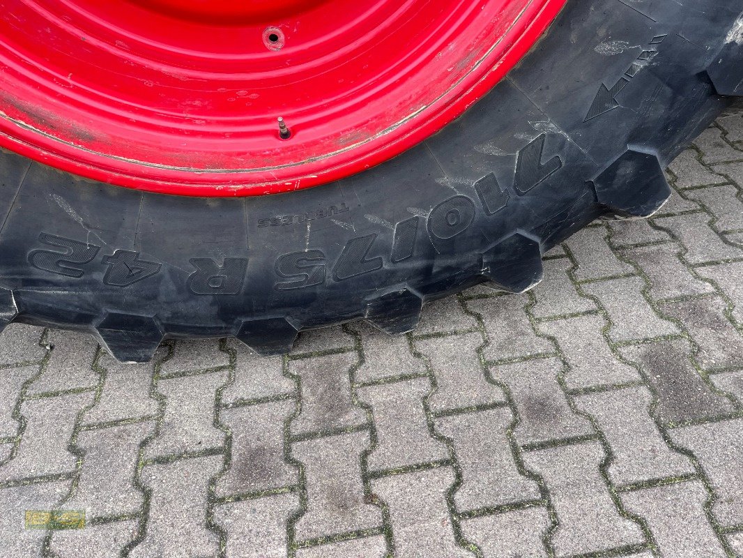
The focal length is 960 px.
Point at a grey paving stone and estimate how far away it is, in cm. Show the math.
Position in the image: (633, 436)
Edge pixels: (599, 392), (663, 477)
Span in pixels = √((663 - 599)² + (477 - 392)²) = 106 px
Actual span ≈ 18.5 cm
Depth = focal length · actual span / span in pixels = 960 · 18.5 / 106 = 167.5 cm
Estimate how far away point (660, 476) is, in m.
1.61
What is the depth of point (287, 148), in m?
1.59
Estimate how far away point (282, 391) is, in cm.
182.1
